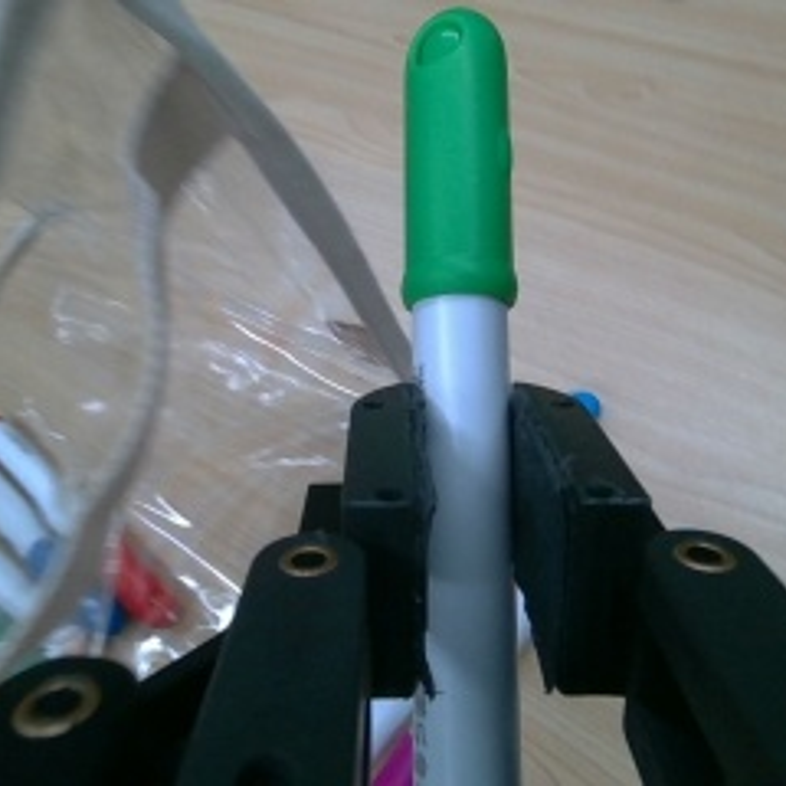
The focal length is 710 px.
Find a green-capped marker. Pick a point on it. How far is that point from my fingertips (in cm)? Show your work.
Where the fingertips would meet: at (457, 434), depth ≈ 11.2 cm
Green-capped marker: at (456, 155), depth ≈ 11.5 cm
Ahead = object depth - fingertip depth = 11.5 - 11.2 = 0.3 cm
Right of the fingertips ≈ 0.0 cm
Down from the fingertips ≈ -4.5 cm
Straight-line distance = √(ahead² + right² + down²) = √(0.3² + 0.0² + (-4.5)²) = 4.5 cm
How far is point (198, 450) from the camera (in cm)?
30.6
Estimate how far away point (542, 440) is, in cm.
9.0
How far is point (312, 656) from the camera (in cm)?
5.9
